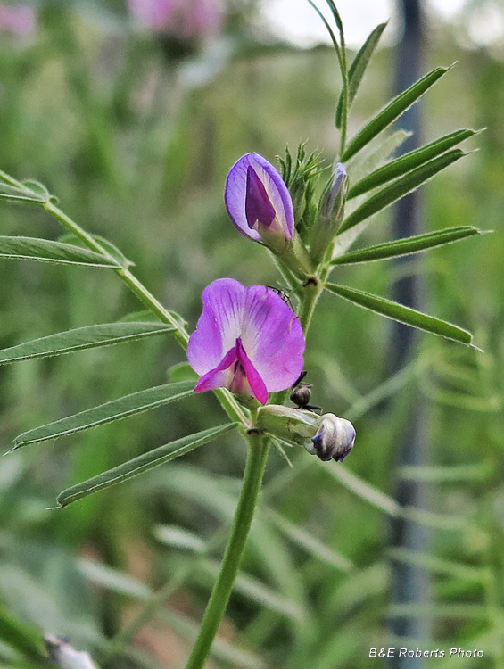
Does the purple flower with dark veins near (x=245, y=341) fit in 3cm of space side to side? Return JSON.
Answer:
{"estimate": true}
What is the longest dimension of the narrow green leaflet near (x=109, y=411), in centimetres? Return JSON.
Answer:
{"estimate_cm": 2.6}
i need the depth for the purple flower with dark veins near (x=245, y=341)
(Unit: centimetres) Return JSON.
Answer:
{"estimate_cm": 13.8}
